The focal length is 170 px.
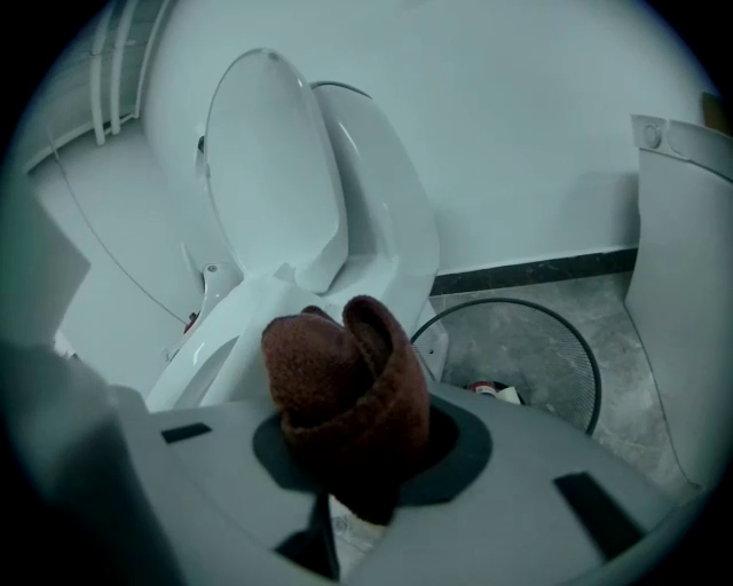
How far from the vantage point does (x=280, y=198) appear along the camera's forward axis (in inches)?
7.95

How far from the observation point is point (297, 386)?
2.55 inches

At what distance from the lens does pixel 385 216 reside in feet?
0.576

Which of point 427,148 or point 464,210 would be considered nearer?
point 427,148

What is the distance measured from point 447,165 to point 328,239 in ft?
1.419

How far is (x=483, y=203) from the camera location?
415 millimetres

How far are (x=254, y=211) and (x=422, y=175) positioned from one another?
43.9 centimetres

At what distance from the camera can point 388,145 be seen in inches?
7.83

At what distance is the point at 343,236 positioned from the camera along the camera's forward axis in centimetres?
17.6

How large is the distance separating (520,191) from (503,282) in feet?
1.018

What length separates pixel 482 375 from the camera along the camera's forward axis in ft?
1.287

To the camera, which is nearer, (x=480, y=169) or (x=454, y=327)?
(x=480, y=169)

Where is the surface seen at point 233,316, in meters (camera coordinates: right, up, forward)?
(-0.243, -0.042, 0.250)

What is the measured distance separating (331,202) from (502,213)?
0.505 meters

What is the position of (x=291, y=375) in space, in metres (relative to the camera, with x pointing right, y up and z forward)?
(-0.035, -0.036, 0.066)

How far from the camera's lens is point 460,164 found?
14.61 inches

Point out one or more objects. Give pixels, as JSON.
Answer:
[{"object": "brown cloth", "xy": [340, 383]}]
